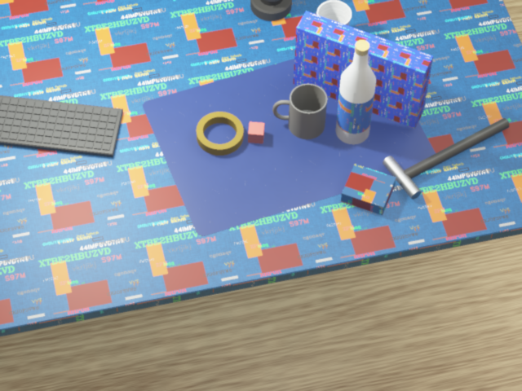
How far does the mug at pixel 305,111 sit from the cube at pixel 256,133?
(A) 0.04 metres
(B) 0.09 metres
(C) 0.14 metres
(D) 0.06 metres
(C) 0.14 metres
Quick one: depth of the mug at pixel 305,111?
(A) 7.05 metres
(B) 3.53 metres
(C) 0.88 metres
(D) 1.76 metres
(B) 3.53 metres
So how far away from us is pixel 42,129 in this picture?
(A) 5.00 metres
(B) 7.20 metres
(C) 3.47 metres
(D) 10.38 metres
(C) 3.47 metres
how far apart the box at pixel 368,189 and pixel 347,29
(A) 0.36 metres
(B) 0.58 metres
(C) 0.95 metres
(A) 0.36 metres
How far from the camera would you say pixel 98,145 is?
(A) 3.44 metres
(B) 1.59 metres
(A) 3.44 metres
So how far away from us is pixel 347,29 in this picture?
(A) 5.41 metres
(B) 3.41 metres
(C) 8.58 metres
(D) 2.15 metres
(B) 3.41 metres
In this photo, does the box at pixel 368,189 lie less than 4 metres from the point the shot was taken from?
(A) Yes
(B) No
(A) Yes
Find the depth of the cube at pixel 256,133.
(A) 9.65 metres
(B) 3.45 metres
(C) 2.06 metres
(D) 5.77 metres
(B) 3.45 metres
